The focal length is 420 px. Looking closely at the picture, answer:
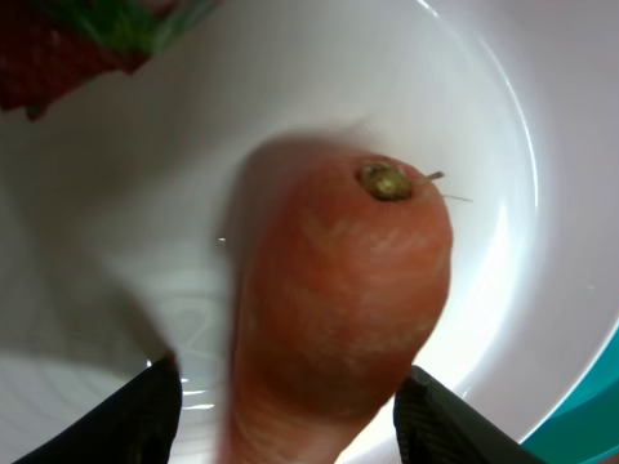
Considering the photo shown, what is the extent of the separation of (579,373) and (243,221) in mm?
87

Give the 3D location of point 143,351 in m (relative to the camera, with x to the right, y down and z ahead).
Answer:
(-0.037, 0.027, 0.092)

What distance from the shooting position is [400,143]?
0.263 feet

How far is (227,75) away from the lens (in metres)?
0.066

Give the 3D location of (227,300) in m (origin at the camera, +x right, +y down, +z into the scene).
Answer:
(-0.018, 0.015, 0.090)

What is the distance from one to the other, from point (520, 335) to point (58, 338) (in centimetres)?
10.9

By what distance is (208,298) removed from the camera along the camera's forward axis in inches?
3.49

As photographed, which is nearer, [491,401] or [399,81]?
[399,81]

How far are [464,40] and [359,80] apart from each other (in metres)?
0.019

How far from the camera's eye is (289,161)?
3.02 inches

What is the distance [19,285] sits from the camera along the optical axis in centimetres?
7.6

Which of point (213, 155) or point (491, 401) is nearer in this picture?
point (213, 155)

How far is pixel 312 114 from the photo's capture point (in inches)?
2.88

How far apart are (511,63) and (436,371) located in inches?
3.23

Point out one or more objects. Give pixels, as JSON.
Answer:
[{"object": "carrot", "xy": [346, 297]}]

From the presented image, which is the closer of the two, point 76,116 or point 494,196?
point 76,116

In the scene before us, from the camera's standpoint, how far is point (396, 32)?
6.9cm

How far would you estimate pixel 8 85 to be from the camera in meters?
0.058
